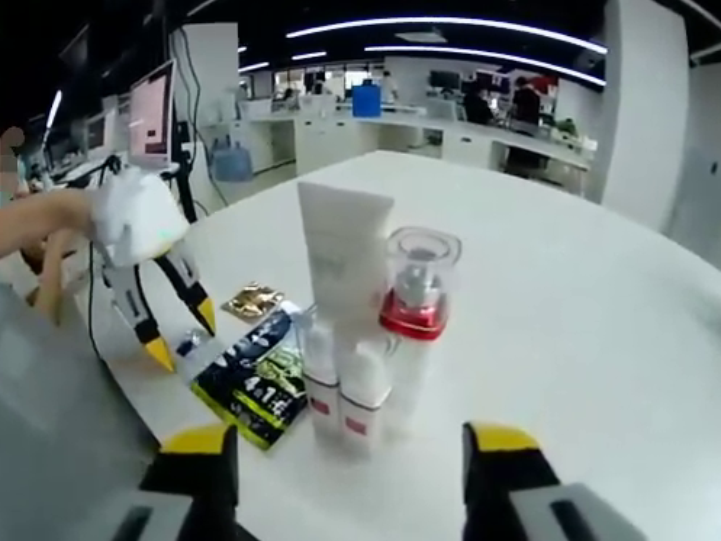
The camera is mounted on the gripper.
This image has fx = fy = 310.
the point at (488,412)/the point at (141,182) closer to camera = point at (141,182)
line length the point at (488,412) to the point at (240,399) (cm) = 23
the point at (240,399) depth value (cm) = 24
